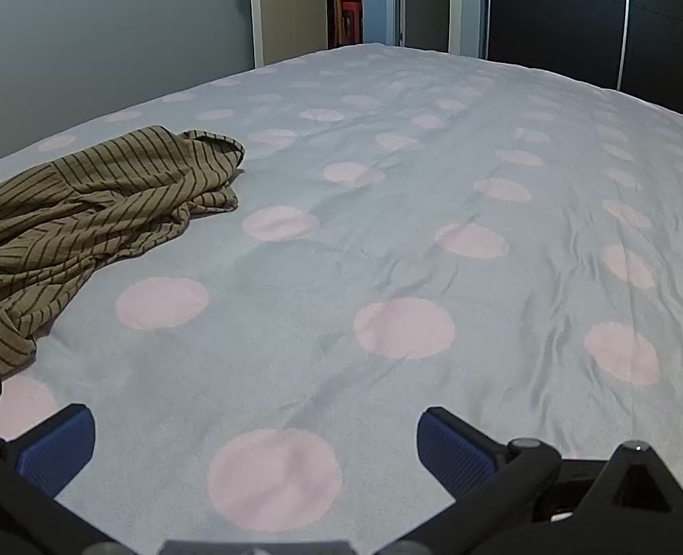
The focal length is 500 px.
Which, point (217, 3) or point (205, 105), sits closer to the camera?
point (205, 105)

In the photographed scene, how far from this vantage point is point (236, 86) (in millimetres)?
975

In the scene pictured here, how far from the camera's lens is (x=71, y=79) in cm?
147.6

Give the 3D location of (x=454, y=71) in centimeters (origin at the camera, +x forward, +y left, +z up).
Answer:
(117.8, -30.0, 51.4)

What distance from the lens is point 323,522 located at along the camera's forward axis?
0.232 m

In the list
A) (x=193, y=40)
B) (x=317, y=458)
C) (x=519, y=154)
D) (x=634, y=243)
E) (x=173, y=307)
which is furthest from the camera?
(x=193, y=40)

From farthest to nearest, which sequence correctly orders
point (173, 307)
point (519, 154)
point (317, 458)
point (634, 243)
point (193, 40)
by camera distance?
point (193, 40)
point (519, 154)
point (634, 243)
point (173, 307)
point (317, 458)

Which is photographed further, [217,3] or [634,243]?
[217,3]

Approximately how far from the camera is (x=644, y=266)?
455 millimetres

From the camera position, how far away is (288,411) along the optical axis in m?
0.291

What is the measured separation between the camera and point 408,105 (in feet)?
2.839

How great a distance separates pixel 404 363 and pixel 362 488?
0.331ft

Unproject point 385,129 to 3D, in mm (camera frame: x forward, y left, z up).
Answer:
(734, -71, 221)

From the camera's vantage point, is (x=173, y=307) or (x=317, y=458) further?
(x=173, y=307)

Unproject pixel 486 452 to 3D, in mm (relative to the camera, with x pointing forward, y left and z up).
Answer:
(102, -32, -37)

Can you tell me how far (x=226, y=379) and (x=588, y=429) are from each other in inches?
9.30

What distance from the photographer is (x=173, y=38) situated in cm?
177.6

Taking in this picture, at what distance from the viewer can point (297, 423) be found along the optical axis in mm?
284

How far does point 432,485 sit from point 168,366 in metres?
0.183

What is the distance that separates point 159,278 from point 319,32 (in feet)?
8.242

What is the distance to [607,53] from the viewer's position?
6.136 ft

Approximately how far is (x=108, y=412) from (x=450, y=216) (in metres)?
0.369

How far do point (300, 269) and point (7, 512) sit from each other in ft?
1.183
